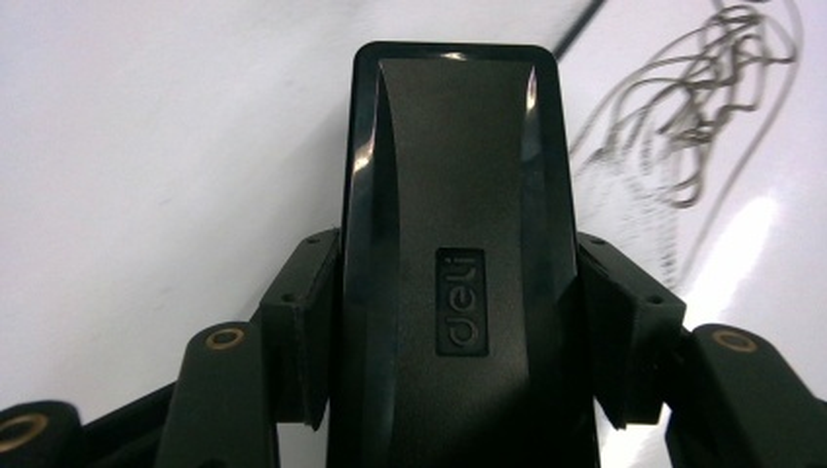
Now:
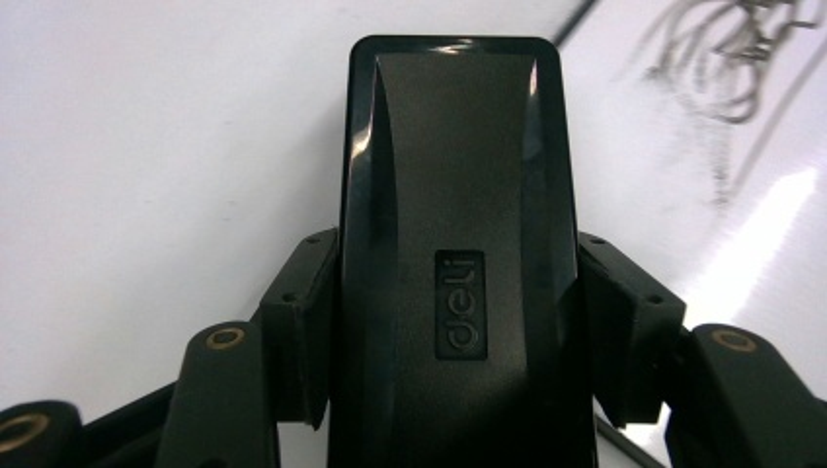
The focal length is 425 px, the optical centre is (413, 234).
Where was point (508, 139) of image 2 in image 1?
moved
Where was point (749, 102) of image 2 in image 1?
[694, 185]
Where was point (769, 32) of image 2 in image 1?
[710, 114]
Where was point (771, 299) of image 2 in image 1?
hidden
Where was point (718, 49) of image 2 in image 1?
[662, 131]
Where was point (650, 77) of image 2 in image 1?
[597, 158]
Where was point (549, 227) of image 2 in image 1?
on the gripper
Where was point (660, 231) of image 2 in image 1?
hidden
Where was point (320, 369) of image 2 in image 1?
on the gripper
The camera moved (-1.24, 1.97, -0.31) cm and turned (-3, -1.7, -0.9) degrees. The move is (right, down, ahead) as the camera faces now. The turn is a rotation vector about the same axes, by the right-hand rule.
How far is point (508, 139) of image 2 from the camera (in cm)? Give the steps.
Same point in image 1: it moved, so can't triangulate
Estimated depth: about 8.5 cm
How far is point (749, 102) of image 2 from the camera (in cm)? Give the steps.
Same point in image 1: (694, 185)
Lens distortion: small
Without the rotation = (694, 185) rotated by (3, 1.7, 0.9) degrees = (716, 166)
Disparity in y = 166 - 102 = 64 px
Pixels from centre = 166 - 234 = -68 px
Depth = (focal length * move down - pixels from centre * move ahead) / disparity = (425 * 1.97 - (-68) * (-0.31)) / 64 = (837.25 - 21.08) / 64 = 816.17 / 64 = 12.8 cm
